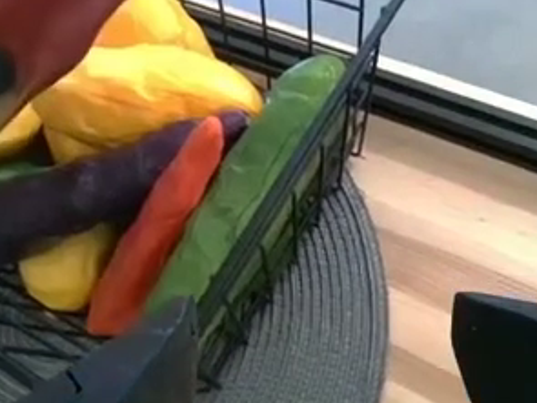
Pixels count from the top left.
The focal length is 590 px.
How wide does the hand have to open to take the orange-red pepper? (Unit: centimeters) Tell me briefly. Answer: Probably around 2.1 cm.
i need the depth for the orange-red pepper
(Unit: centimeters) Answer in a sentence. Answer: I'd estimate 26.4 cm.
